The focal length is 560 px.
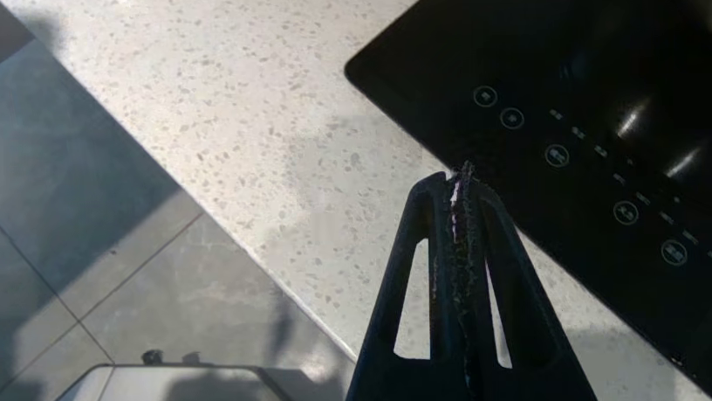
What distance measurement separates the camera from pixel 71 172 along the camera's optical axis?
1.158 metres

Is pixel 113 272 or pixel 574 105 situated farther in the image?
pixel 113 272

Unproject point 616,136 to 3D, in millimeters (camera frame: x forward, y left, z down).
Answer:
(278, -133, -33)

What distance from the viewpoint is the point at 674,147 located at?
0.900 ft

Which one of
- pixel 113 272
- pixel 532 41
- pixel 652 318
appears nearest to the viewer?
pixel 652 318

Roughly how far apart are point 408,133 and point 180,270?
87.8 cm

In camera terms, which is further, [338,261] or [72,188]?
[72,188]

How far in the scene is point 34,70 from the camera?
1252 mm

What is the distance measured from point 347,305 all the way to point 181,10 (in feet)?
0.636

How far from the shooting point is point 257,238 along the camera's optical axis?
279 millimetres

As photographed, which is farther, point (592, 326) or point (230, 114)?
point (230, 114)

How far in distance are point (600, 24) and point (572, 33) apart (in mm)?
17

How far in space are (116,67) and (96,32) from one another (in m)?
0.027

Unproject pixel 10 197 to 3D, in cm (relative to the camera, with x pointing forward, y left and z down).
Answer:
(114.8, 67.5, -0.4)

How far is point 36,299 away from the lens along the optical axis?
1.077m

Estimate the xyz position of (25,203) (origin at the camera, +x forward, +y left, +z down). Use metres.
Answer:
(1.142, 0.642, 0.008)

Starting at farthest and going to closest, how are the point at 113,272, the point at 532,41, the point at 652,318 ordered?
1. the point at 113,272
2. the point at 532,41
3. the point at 652,318

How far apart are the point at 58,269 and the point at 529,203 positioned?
1052 millimetres

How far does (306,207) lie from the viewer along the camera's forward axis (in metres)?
0.282

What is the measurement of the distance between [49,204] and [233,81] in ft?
3.231

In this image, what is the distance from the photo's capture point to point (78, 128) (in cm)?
119.2

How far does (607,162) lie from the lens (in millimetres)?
274

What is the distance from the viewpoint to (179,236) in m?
1.096
